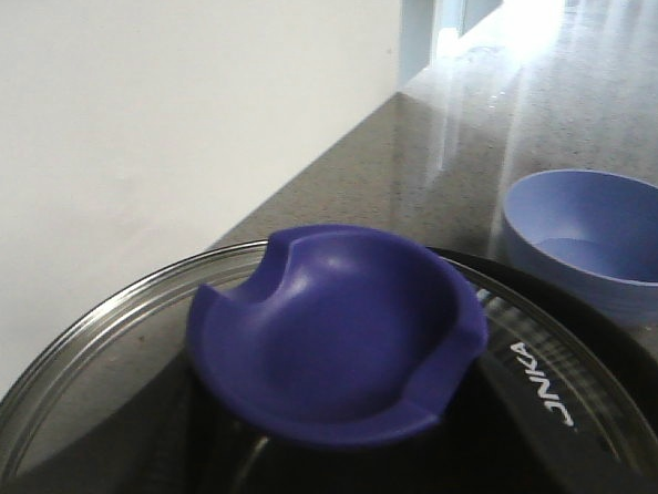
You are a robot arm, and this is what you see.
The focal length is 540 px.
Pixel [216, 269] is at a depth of 19.3 cm.
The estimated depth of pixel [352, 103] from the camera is 64.2 cm.
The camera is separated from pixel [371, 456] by 12.5 cm.
